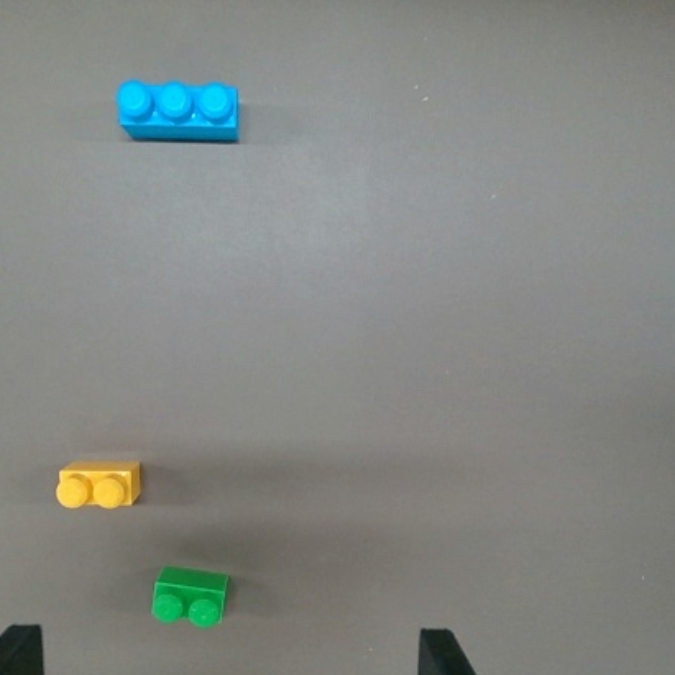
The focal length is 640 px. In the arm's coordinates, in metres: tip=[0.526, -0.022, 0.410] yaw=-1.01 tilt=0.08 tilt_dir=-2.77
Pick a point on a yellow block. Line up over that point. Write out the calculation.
Yellow block: at (110, 485)
Spot straight below the gripper: (269, 394)
Error right in the image ≈ -0.132 m
Error up in the image ≈ -0.065 m
Image right, in the arm's axes = (cos(yaw), sin(yaw)) = (cos(-1.01), sin(-1.01)) = (0.532, -0.847)
Image up, in the arm's axes = (-sin(yaw), cos(yaw)) = (0.847, 0.532)
Move = error right × image right + error up × image up = -0.132 × (0.532, -0.847) + (-0.065) × (0.847, 0.532) = (-0.125, 0.077) m
New position = tip + move = (0.526, -0.022) + (-0.125, 0.077) = (0.401, 0.055) m
Length of the move = √((-0.125)² + 0.077²) = 0.147 m
Lined up before moving (within 0.02 m)? 0.147 ≥ 0.02, so no
